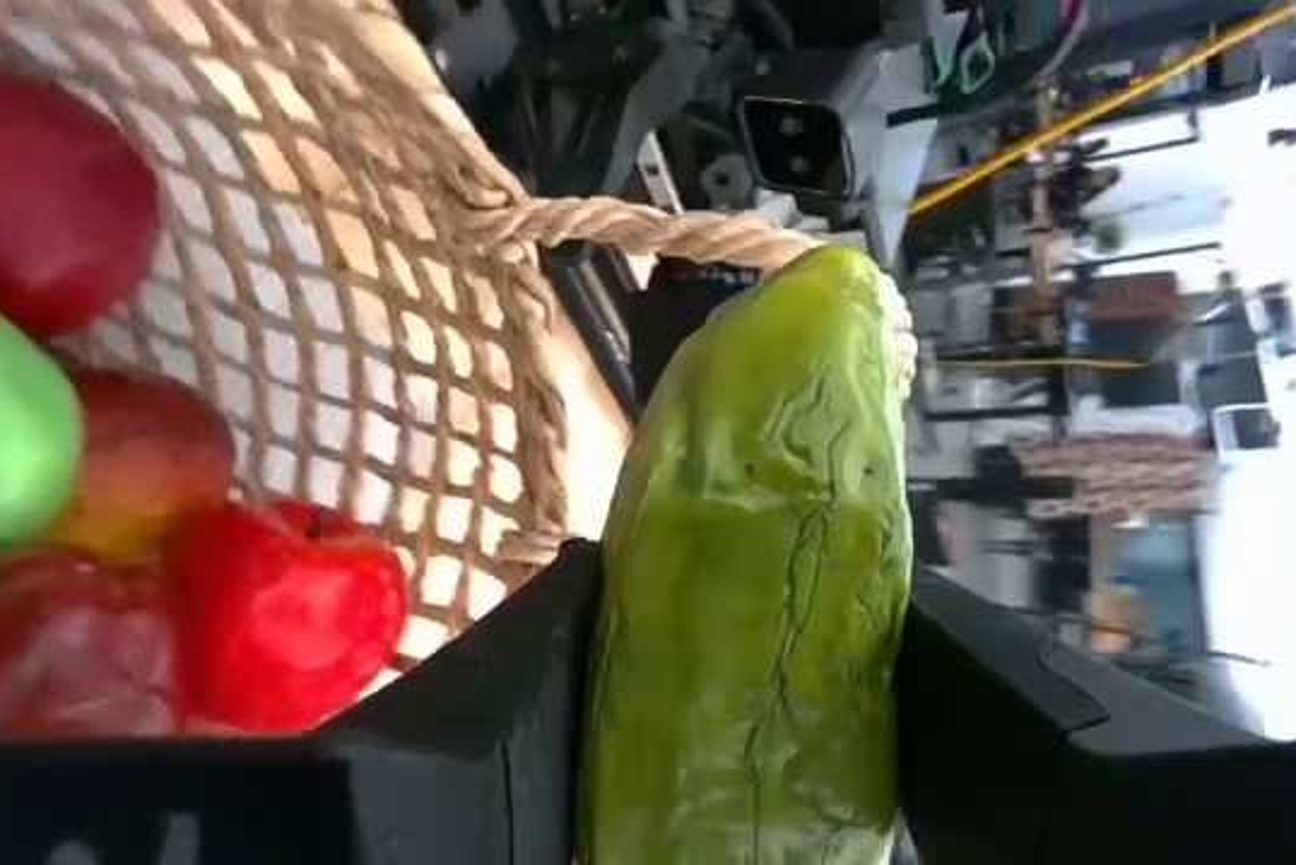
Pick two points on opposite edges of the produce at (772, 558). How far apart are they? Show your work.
Physical size ≈ 3.4 cm
Edge pixels: (602, 550), (910, 566)
Size in the image = √((910 − 602)² + (566 − 550)²) = 308 px
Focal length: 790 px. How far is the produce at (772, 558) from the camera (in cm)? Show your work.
Depth = focal length × physical size ÷ size in the image = 790 × 3.4 ÷ 308 = 8.7 cm
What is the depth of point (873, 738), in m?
0.08
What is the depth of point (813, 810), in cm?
8.1
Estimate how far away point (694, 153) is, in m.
0.32
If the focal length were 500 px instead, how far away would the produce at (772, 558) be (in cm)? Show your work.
Depth = focal length × physical size ÷ size in the image = 500 × 3.4 ÷ 308 = 5.5 cm
